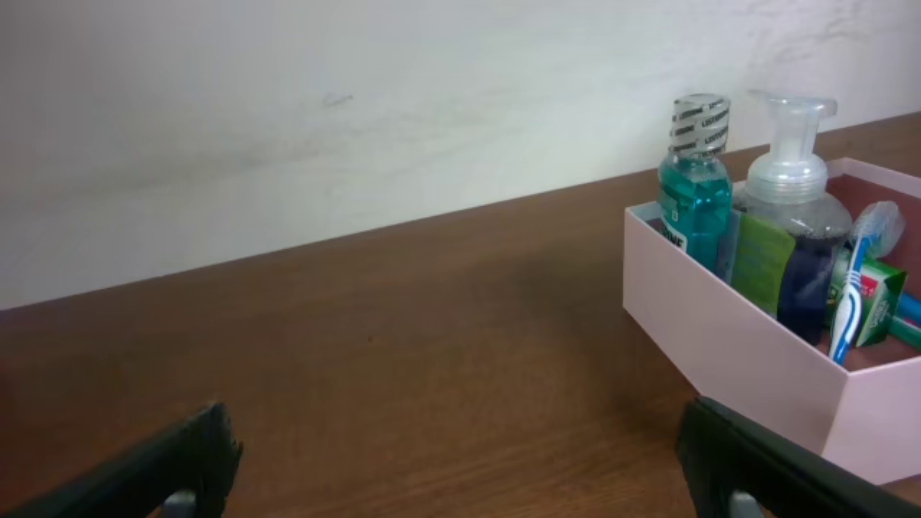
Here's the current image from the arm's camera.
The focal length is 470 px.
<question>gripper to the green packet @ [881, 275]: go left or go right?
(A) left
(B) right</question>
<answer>B</answer>
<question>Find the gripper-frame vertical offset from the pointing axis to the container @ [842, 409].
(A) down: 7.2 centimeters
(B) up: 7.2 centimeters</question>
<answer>A</answer>
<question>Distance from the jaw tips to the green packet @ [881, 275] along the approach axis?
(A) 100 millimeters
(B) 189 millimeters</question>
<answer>B</answer>
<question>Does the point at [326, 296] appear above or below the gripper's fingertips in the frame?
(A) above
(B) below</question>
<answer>A</answer>
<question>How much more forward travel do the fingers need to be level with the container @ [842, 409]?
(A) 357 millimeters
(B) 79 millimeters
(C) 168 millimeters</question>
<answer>B</answer>
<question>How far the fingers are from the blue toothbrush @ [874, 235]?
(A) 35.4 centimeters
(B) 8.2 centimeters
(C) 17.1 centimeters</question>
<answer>A</answer>
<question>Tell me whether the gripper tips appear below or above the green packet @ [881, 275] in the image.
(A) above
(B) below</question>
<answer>B</answer>
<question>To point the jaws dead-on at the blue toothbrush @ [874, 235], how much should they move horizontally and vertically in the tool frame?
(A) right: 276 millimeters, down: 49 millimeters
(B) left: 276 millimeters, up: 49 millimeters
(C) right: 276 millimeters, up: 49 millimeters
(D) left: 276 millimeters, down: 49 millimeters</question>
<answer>A</answer>
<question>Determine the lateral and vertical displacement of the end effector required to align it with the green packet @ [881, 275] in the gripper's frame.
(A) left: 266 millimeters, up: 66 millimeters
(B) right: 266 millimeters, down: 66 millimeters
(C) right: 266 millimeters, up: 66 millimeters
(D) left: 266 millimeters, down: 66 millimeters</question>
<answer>B</answer>
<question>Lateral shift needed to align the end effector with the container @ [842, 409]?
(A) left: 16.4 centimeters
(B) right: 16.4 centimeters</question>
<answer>B</answer>
